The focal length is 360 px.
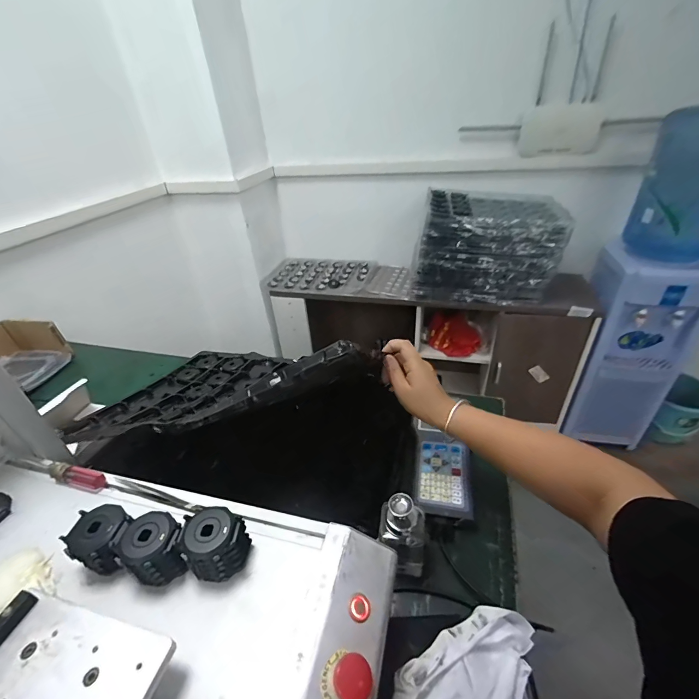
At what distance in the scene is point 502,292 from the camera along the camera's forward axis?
123.1 cm

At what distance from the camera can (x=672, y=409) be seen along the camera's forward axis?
1456 millimetres

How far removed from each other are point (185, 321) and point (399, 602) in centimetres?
149.3

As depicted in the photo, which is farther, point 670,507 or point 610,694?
point 610,694

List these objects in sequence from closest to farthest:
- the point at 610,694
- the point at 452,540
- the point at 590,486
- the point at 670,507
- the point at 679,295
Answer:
the point at 670,507, the point at 590,486, the point at 452,540, the point at 610,694, the point at 679,295

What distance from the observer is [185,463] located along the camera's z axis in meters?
0.610

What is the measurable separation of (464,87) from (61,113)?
4.739ft

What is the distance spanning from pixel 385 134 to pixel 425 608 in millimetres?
1720

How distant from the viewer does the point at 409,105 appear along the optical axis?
1.459 m

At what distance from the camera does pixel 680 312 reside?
122.9 centimetres

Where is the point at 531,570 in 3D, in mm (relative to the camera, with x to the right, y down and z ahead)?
(647, 785, 1280)

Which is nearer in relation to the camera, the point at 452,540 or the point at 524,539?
the point at 452,540

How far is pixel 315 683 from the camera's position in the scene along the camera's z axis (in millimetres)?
274

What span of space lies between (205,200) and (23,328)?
72.4 cm

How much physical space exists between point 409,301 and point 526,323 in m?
0.413

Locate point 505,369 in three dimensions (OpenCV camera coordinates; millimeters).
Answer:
(619, 79, 1430)

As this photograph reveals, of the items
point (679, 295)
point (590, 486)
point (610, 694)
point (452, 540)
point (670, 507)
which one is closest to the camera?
point (670, 507)

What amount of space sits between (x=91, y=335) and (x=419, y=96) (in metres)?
1.673

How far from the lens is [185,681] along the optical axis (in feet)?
0.905

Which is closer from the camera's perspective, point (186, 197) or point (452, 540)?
point (452, 540)

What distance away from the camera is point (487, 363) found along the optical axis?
4.713 ft

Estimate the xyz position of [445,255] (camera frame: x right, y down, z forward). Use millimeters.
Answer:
(316, -307, 1183)

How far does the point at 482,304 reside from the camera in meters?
1.277
